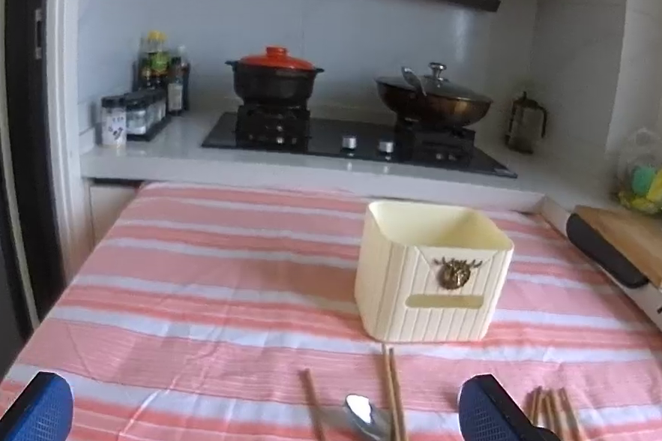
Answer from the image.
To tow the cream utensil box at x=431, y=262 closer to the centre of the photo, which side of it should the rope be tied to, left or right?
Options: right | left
left
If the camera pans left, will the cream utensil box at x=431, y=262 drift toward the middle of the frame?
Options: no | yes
no
